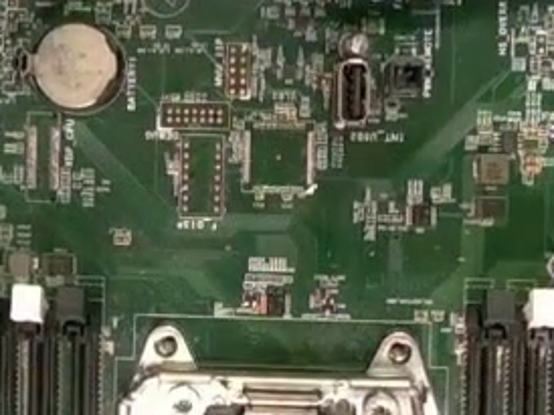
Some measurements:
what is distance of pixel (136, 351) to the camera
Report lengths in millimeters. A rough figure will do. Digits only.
195
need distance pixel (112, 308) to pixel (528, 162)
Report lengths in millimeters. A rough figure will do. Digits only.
105
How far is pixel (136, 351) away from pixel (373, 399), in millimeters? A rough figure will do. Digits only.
57
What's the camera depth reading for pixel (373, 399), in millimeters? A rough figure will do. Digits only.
190
